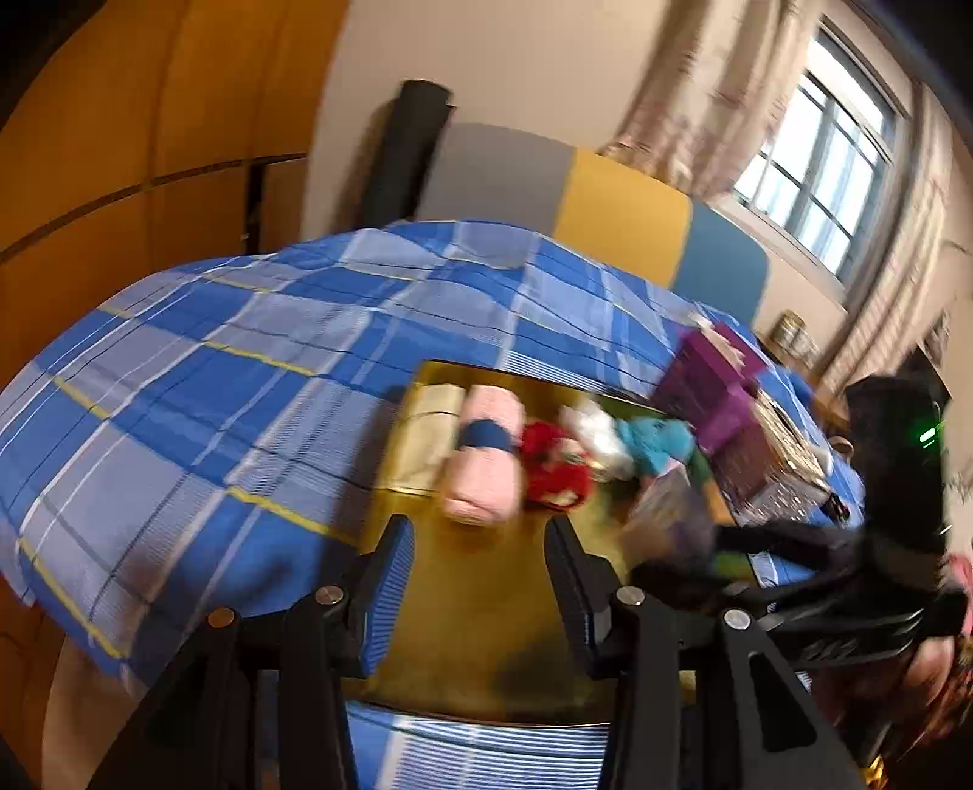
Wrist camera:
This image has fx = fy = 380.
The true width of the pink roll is 5 centimeters.
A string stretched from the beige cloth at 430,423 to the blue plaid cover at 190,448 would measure 21 centimeters.
